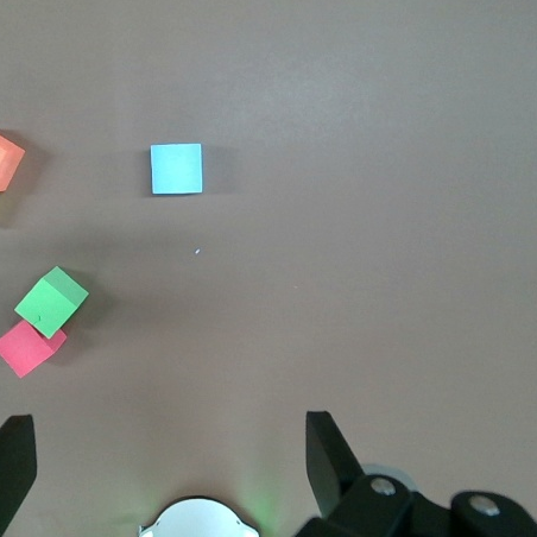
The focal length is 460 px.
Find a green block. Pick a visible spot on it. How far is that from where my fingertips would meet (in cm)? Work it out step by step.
Where the fingertips would meet: pixel (170, 421), depth ≈ 16.4 cm
Green block: pixel (51, 302), depth ≈ 58.9 cm
Ahead = object depth − fingertip depth = 58.9 − 16.4 = 42.5 cm
Right of the fingertips ≈ -18.1 cm
Down from the fingertips ≈ 0.3 cm
Straight-line distance = √(ahead² + right² + down²) = √(42.5² + (-18.1)² + 0.3²) = 46.2 cm
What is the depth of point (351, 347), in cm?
66.0
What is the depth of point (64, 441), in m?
0.699
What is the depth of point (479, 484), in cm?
70.3
